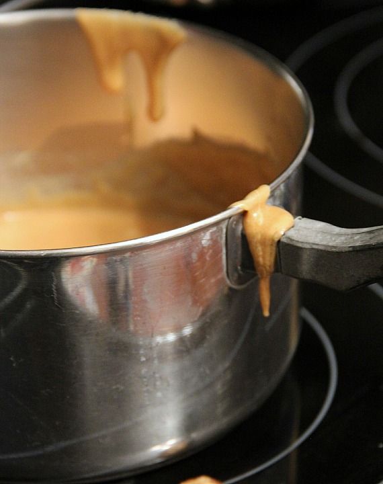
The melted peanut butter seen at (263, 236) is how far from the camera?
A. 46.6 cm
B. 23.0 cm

A.

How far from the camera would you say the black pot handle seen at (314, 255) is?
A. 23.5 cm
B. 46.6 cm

B.

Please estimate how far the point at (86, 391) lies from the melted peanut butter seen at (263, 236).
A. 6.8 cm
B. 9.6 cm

B.

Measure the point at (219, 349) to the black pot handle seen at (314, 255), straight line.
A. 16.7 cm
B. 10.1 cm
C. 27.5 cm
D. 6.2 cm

D.

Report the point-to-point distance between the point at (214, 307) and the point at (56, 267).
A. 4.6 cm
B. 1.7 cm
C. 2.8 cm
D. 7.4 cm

D.

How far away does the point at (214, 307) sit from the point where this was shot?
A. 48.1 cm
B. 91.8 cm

A.

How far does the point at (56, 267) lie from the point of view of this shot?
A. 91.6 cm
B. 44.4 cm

B.

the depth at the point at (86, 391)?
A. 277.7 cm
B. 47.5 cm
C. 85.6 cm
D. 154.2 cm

B.

